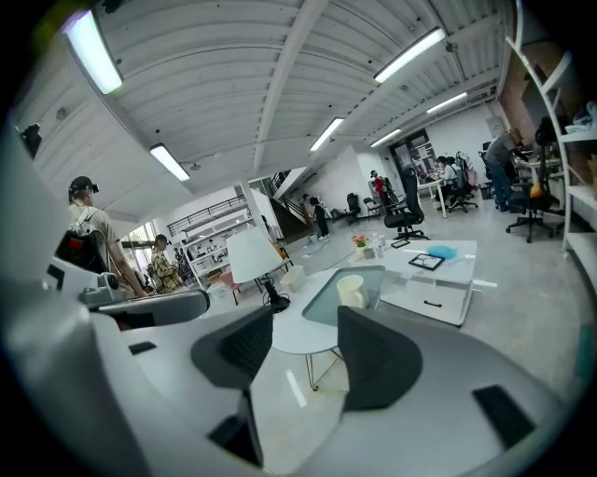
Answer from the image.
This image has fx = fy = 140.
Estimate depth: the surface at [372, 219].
4.60 m
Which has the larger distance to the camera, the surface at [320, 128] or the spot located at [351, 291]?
The surface at [320, 128]
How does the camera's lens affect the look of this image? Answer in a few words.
Fisheye distortion with dark corners
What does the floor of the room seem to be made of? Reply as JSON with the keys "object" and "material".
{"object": "floor", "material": "smooth, polished concrete or similar"}
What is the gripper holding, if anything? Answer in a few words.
Nothing, it's empty
